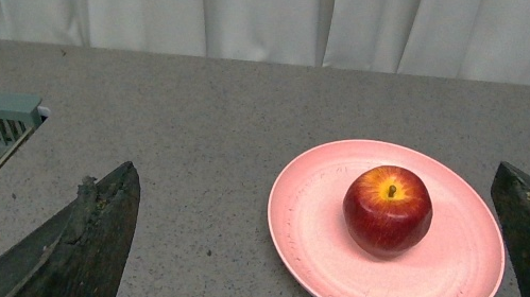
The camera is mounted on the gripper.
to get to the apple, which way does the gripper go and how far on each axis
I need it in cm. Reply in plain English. The displacement from the fingertips to the apple in the end-effector frame is 9.2 centimetres to the right, 20.1 centimetres down and 20.0 centimetres forward.
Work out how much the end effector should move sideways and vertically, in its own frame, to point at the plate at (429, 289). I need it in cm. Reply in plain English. In the gripper's own frame, pointing the fingers straight at the plate at (429, 289) calls for a shift of 13.3 centimetres to the right and 27.3 centimetres down.
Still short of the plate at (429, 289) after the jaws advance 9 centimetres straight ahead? yes
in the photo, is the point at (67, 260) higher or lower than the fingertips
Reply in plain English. The point at (67, 260) is lower in the photo.
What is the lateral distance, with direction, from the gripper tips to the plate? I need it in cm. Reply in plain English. The side offset from the fingertips to the plate works out to 13.3 centimetres to the right.
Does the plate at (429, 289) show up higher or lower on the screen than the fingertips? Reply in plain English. In the camera image, the plate at (429, 289) appears lower than the fingertips.
